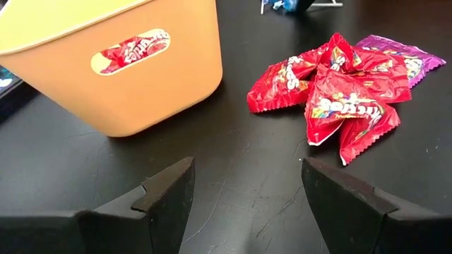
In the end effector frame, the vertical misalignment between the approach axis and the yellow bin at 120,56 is 4 centimetres up.
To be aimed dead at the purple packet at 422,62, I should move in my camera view up.
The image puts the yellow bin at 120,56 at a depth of 29 centimetres.
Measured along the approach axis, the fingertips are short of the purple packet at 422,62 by 13 centimetres.
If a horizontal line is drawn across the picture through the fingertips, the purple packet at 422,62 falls above it.
